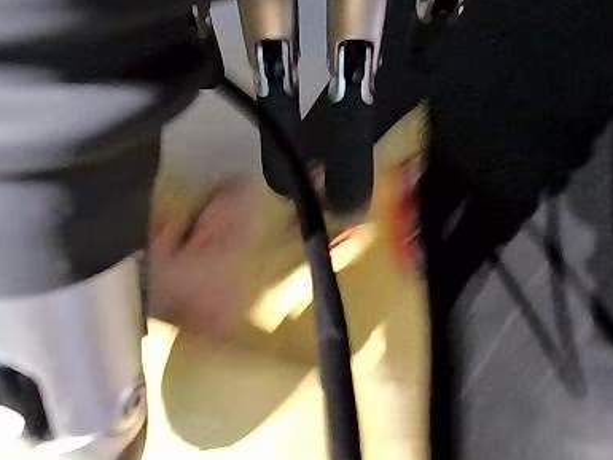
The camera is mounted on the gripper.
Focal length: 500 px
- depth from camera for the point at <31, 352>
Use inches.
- I'd say 2.9 in.
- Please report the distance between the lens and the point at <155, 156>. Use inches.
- That's 2.6 in.
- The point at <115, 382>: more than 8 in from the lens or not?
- No.
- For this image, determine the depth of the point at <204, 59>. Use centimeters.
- Close to 6.0 cm.
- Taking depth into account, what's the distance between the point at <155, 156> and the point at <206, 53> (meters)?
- ~0.015 m
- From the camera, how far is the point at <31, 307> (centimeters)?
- The depth is 6.8 cm.
